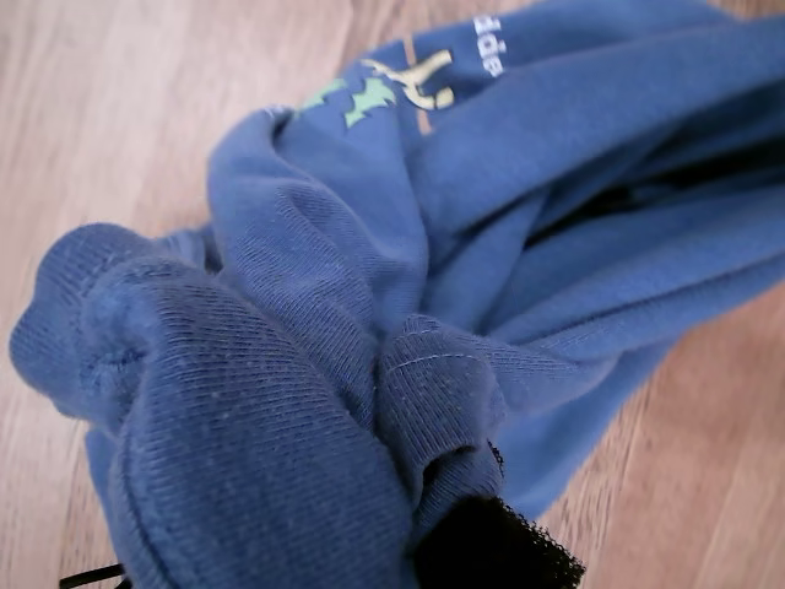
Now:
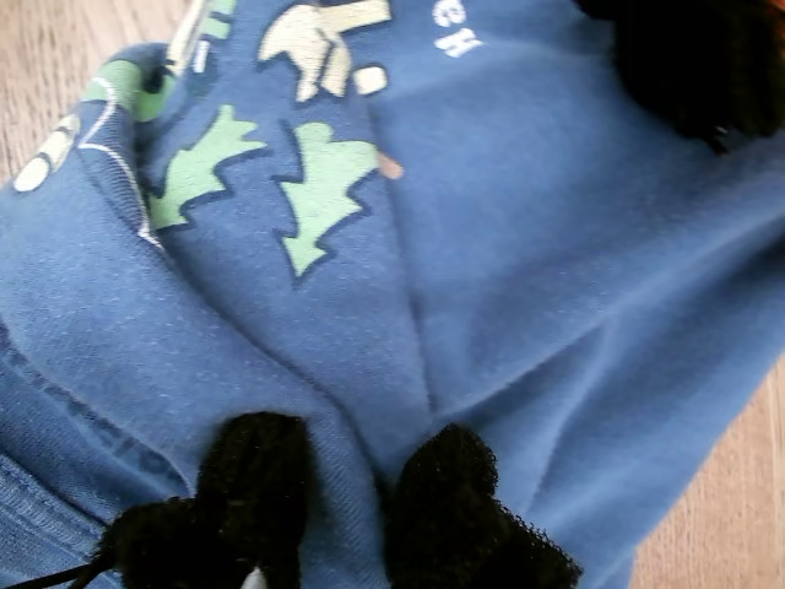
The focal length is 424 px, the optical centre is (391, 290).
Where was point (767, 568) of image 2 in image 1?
out of view
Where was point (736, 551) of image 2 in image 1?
out of view
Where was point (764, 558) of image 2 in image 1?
out of view
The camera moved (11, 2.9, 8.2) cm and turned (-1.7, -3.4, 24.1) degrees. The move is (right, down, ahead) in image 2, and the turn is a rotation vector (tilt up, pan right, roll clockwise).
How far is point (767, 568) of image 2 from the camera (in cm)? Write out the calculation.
In image 1: out of view, so can't triangulate
Depth ≈ 18.2 cm
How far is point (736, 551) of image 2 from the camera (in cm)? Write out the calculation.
In image 1: out of view, so can't triangulate
Depth ≈ 17.8 cm
